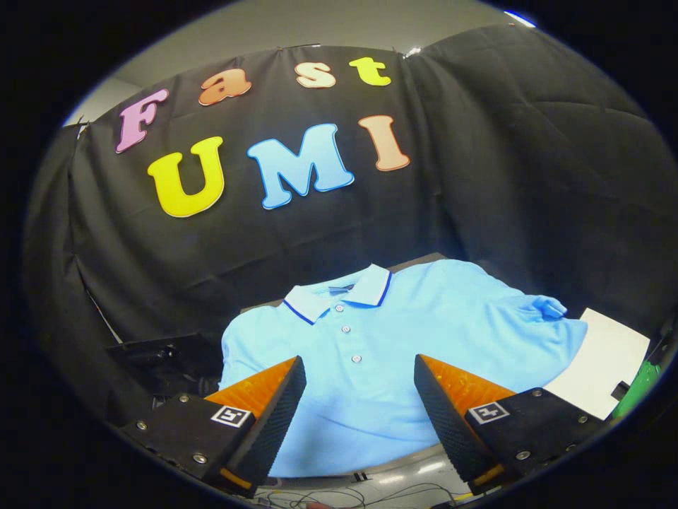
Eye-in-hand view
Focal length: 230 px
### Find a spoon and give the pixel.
Spoon not visible

### Does this frame include the shirt? Answer yes or no.
Yes

